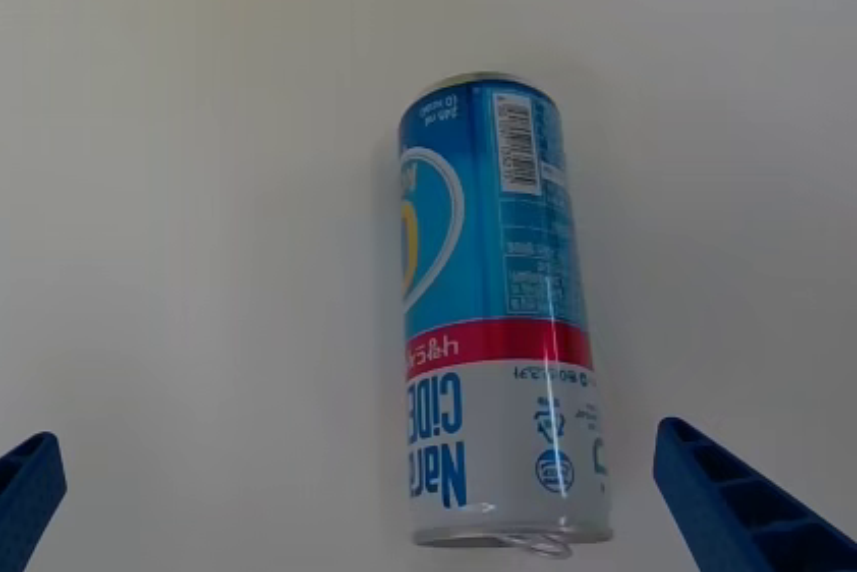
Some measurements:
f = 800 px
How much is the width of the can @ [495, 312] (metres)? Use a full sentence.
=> A grasp on the can @ [495, 312] requires a jaw opening of about 0.05 m.
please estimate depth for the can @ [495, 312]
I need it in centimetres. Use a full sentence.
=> The can @ [495, 312] appears at a camera distance of 21 cm.
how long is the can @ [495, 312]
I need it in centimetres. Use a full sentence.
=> Lengthwise, the can @ [495, 312] comes in at around 13 cm.
